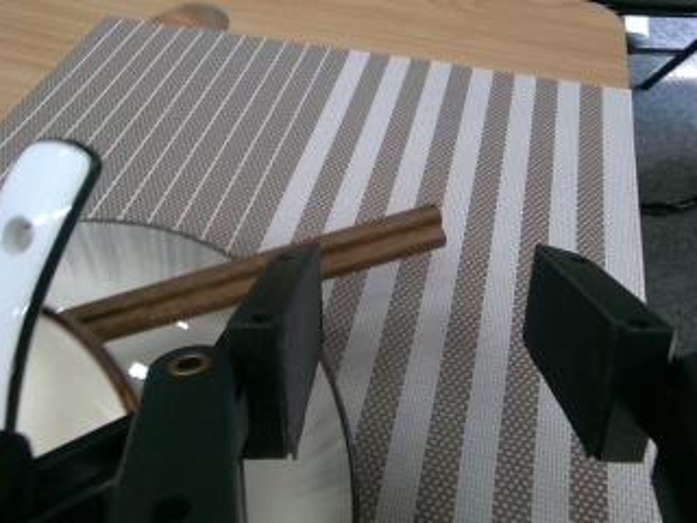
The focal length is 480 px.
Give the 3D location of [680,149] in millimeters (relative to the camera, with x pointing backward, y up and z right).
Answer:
(-976, 244, 721)

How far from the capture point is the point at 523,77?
0.794ft

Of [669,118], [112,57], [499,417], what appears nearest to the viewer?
[499,417]

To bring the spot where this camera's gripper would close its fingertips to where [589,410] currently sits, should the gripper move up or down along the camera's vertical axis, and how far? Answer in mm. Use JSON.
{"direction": "down", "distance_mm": 18}

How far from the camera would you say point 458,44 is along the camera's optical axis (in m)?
0.259

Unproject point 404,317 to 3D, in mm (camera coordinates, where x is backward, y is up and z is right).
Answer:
(-173, -20, 21)

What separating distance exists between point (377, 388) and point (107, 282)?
10.0 cm

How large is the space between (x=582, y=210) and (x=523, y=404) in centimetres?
9.0

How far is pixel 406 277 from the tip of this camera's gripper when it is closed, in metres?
0.070

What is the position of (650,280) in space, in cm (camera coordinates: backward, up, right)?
(-82.7, -3.4, 55.1)

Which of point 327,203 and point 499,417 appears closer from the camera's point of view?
point 499,417

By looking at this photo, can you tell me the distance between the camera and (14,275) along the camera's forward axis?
0.300ft

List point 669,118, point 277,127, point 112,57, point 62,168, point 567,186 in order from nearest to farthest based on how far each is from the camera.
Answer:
point 62,168 → point 567,186 → point 277,127 → point 112,57 → point 669,118

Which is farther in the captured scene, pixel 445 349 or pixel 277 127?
pixel 277 127

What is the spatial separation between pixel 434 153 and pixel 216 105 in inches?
4.38

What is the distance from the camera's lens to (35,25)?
28.6 cm

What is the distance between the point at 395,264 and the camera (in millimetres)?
185

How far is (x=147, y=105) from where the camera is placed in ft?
0.793

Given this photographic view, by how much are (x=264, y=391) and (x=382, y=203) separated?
5.46 inches

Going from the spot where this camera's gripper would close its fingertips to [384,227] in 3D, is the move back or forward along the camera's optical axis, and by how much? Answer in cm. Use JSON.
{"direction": "forward", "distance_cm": 3.2}

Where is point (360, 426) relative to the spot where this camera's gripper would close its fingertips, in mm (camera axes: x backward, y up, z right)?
(-41, -47, -12)

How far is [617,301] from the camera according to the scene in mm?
73

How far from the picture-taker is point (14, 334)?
91 mm

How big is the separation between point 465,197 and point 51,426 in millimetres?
162

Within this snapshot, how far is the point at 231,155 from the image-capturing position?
0.220 metres

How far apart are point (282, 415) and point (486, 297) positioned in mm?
120

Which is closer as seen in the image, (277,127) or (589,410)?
(589,410)
